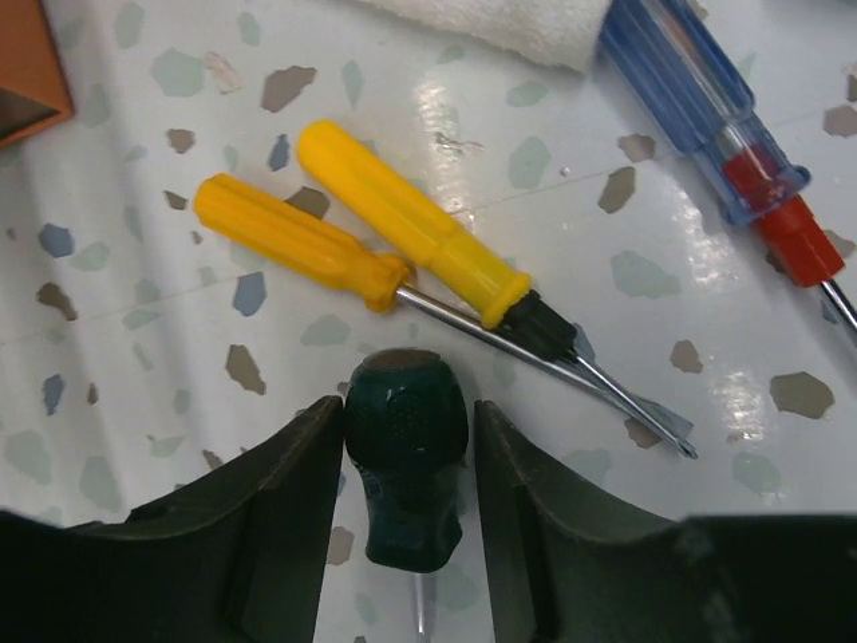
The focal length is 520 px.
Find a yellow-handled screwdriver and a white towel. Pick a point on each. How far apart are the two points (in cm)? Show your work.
Yellow-handled screwdriver: at (319, 251), depth ≈ 15.1 cm
White towel: at (555, 32), depth ≈ 13.1 cm
Offset across the image ≈ 8.3 cm
Depth offset = 15.1 - 13.1 = 2.0 cm
Total distance = √(offset across the image² + depth offset²) = √(8.3² + 2.0²) = 8.5 cm
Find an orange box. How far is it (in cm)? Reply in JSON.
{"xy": [34, 90], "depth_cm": 16.8}
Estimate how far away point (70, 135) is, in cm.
18.6
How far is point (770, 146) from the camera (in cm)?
12.6
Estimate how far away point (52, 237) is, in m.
0.190
